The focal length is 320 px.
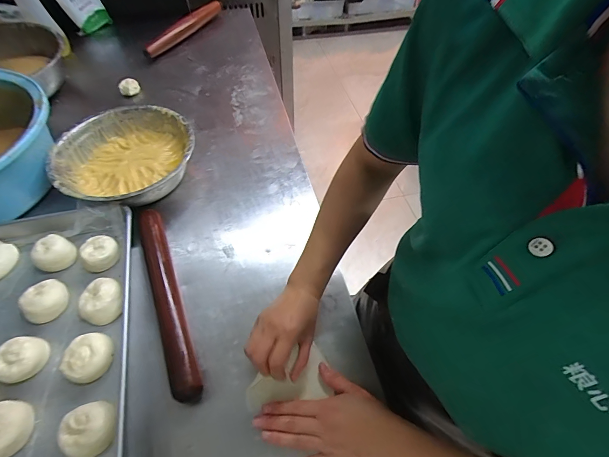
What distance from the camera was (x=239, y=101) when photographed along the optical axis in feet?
2.730

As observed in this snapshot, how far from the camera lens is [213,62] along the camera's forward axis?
0.948m

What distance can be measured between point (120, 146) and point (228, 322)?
1.578ft

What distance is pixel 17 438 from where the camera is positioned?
1.279 ft

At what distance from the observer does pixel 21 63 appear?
3.304ft

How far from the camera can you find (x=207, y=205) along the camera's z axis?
2.046ft

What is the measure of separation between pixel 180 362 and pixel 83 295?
0.187 metres

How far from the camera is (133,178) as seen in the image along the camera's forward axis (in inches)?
24.70

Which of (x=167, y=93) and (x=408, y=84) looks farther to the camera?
(x=167, y=93)

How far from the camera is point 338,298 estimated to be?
0.525m

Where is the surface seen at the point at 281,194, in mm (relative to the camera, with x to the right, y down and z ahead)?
(-46, -69, 640)

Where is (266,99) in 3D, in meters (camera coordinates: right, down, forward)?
(-0.100, -0.340, 0.838)

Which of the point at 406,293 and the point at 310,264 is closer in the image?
the point at 406,293

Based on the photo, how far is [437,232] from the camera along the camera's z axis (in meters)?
0.249

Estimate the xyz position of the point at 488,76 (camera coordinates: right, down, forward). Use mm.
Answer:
(112, -93, 194)

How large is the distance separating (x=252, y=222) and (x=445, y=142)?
436 millimetres

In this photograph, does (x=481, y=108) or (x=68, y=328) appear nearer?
(x=481, y=108)

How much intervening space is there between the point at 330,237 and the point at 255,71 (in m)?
0.681

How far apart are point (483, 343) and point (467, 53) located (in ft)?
0.615

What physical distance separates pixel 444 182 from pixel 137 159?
63.8 centimetres

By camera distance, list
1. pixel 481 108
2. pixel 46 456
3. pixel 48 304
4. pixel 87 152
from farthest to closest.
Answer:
pixel 87 152
pixel 48 304
pixel 46 456
pixel 481 108

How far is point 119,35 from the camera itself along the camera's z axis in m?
1.241

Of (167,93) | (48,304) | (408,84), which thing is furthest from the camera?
(167,93)
